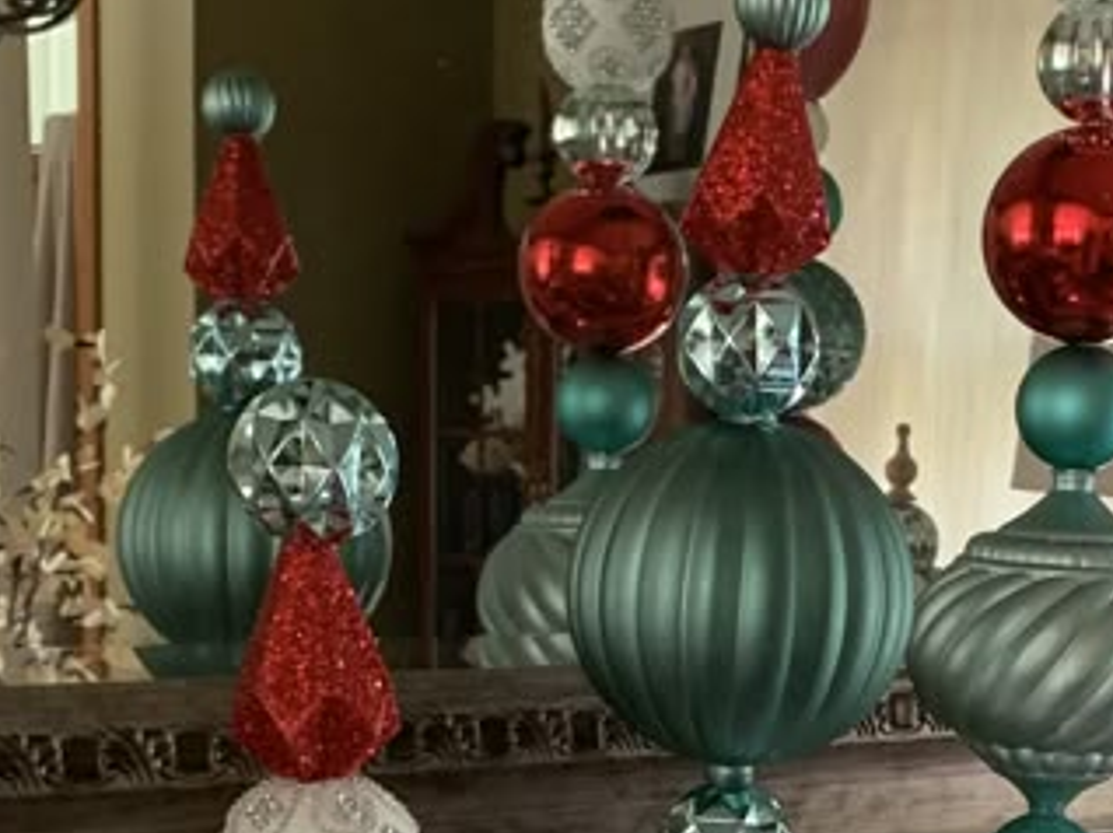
The distance from the camera to the ribbed teal ornament at (740, 593) is 4.1 ft.
A straight line from the spot at (705, 481) to the spot at (1079, 488) would be 0.9 ft long.
When the spot at (533, 701) and the spot at (705, 481) are compared by camera distance, the farther is the spot at (533, 701).
